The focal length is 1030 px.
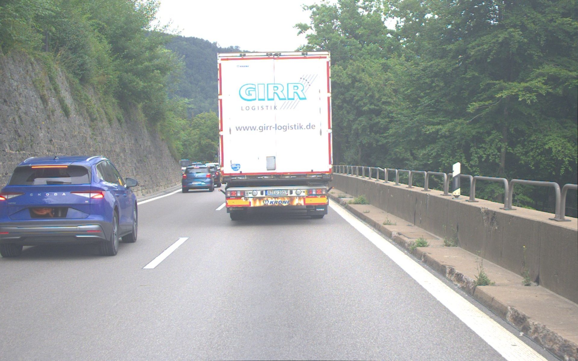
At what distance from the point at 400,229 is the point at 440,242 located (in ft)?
10.1

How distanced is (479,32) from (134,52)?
19.4 m

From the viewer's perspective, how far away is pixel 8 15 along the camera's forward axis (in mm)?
26665

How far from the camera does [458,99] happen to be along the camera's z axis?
2249 inches

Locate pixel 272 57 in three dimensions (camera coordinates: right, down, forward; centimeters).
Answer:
(-31, -261, 2262)

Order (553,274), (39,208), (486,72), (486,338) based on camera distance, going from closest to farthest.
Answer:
(486,338)
(553,274)
(39,208)
(486,72)

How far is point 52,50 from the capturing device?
33884 millimetres

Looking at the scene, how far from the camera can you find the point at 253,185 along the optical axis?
2377 cm

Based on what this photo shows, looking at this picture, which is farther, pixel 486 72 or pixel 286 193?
pixel 486 72

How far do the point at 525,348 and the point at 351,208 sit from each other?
879 inches

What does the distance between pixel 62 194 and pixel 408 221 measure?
375 inches

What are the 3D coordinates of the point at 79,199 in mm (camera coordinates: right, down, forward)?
(-2973, 328, 14738)

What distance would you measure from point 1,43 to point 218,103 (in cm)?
730

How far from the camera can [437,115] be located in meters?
57.0

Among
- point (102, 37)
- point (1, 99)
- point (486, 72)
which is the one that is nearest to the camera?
point (1, 99)

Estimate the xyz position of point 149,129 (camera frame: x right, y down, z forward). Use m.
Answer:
(-7.66, -2.64, 57.61)

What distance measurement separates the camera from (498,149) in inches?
2147

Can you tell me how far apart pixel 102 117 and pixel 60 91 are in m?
6.57

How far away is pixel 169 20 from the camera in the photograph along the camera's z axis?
51054 millimetres

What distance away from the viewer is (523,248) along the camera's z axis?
12.3 m

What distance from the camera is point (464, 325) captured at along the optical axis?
9.40 m

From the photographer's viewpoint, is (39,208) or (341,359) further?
(39,208)

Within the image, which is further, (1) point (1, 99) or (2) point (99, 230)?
(1) point (1, 99)
